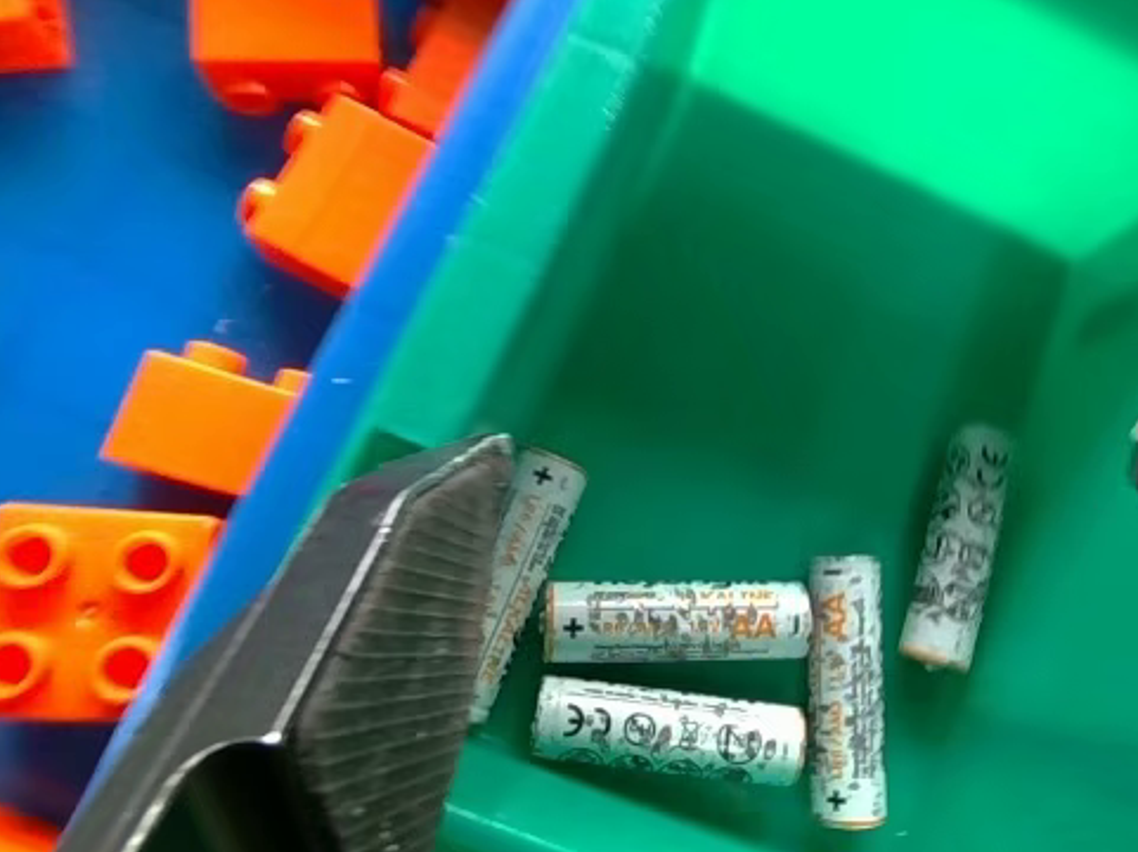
Prompt: What would a ruler say the silver-grey metal batteries is, lengthwise? No need to be exact.
Response: about 0.05 meters

Prompt: Quick check: how far is the small deep teal-green plastic bin from the silver-grey metal batteries? No need to be exact.
Response: about 0.11 meters

